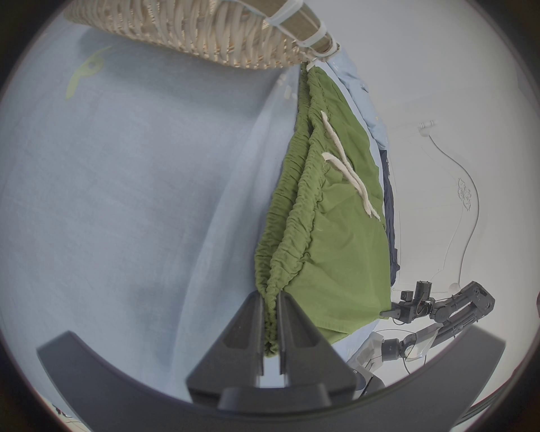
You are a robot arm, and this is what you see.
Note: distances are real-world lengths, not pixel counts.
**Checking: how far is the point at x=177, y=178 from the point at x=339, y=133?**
18.7 centimeters

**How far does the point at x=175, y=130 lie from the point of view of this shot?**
6.8 centimeters

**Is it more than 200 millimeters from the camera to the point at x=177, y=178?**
nope

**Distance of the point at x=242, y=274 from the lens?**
9.0 centimeters

